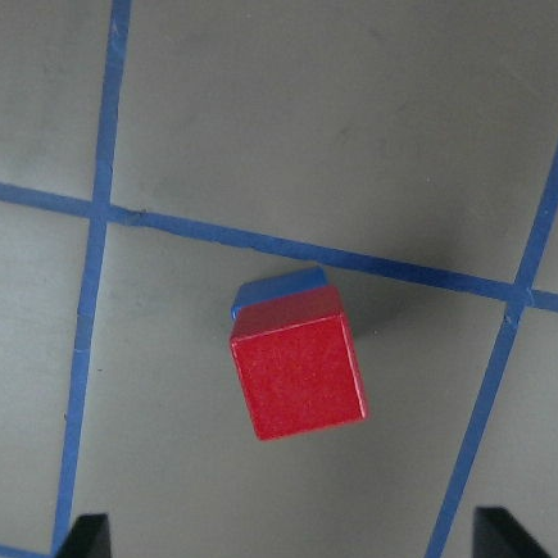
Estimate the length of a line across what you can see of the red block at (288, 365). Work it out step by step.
Real span ≈ 4.8 cm
Opposite edges: (239, 377), (354, 350)
Span in pixels = √((354 − 239)² + (377 − 350)²) = 118 px
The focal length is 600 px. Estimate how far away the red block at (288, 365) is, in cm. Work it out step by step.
Depth = focal length × real span ÷ span in pixels = 600 × 4.8 ÷ 118 = 24.4 cm
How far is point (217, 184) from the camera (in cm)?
32.2
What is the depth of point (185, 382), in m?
0.355
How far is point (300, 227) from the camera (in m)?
0.325
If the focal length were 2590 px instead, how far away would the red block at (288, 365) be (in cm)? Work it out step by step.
Depth = focal length × real span ÷ span in pixels = 2590 × 4.8 ÷ 118 = 105.4 cm
